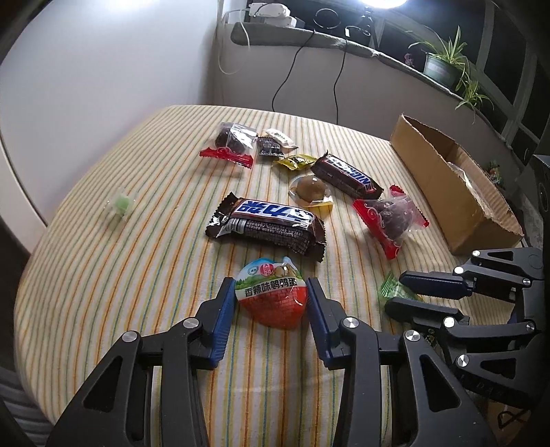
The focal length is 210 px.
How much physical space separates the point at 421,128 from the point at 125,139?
503 mm

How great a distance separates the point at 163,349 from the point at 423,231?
0.810 ft

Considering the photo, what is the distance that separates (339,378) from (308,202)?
142mm

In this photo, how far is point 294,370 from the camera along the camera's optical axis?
0.316 ft

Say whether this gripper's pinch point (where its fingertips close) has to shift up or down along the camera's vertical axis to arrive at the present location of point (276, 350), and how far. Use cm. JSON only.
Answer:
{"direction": "down", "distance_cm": 3.3}

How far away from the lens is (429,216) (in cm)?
20.8

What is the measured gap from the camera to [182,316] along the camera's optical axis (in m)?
0.107

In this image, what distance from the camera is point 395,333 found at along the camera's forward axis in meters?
0.113

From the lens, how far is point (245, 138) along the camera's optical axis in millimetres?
200

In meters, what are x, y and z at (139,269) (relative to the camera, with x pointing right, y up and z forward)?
(-0.088, -0.027, 0.121)

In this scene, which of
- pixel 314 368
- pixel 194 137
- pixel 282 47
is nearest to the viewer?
pixel 314 368

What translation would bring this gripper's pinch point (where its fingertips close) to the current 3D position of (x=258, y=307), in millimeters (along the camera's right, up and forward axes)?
(-7, -8, -21)

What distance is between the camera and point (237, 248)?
144 millimetres

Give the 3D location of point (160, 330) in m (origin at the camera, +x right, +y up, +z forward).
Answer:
(-0.064, -0.059, 0.099)

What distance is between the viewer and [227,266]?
0.439ft

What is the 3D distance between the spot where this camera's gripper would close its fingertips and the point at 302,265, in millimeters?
26

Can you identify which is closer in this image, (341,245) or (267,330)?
(267,330)

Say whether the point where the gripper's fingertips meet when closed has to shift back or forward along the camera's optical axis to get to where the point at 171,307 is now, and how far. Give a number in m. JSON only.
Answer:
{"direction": "back", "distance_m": 0.021}

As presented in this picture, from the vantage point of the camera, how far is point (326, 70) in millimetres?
478

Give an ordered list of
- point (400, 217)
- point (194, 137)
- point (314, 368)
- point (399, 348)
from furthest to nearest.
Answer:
1. point (194, 137)
2. point (400, 217)
3. point (314, 368)
4. point (399, 348)

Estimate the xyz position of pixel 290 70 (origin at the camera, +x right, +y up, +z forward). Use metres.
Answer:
(0.058, 0.463, 0.490)

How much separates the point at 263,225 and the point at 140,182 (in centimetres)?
13.4

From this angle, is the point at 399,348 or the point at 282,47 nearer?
the point at 399,348

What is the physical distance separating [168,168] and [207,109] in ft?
0.585

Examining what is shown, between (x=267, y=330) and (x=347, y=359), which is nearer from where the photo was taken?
(x=347, y=359)

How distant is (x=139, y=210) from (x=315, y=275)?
0.148 meters

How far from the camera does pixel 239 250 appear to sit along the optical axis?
14.3 centimetres
